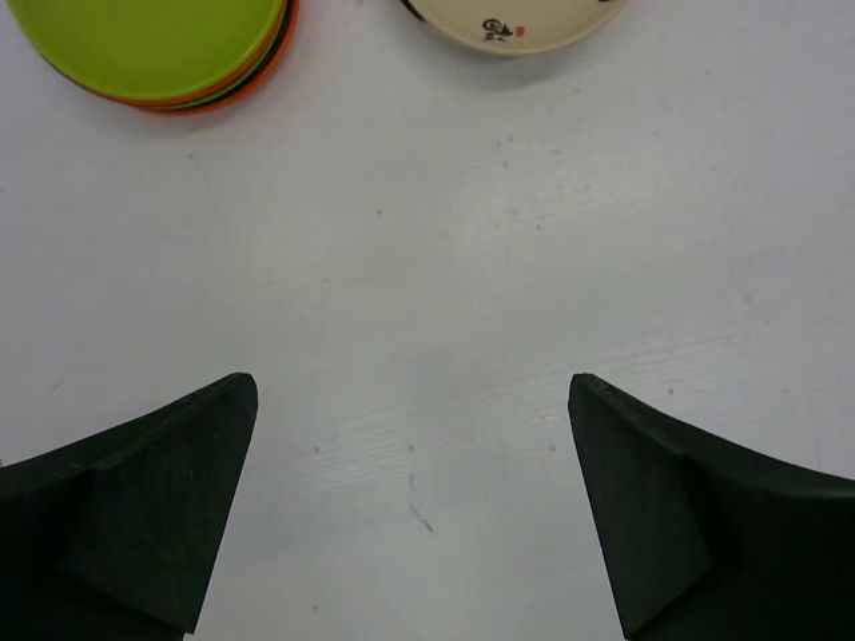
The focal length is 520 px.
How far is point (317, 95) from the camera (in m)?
0.33
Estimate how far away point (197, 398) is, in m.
0.12
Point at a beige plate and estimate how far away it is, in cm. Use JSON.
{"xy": [505, 27], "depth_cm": 31.0}
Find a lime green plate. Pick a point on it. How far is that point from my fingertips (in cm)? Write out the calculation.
Where the fingertips would meet: at (410, 385), depth ≈ 14.9 cm
Lime green plate: at (131, 50), depth ≈ 29.7 cm
Forward = object depth − fingertip depth = 29.7 − 14.9 = 14.8 cm
Right of the fingertips ≈ -16.7 cm
Down from the fingertips ≈ -17.6 cm
Straight-line distance = √(forward² + right² + down²) = √(14.8² + (-16.7)² + (-17.6)²) = 28.4 cm
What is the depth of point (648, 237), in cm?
33.3
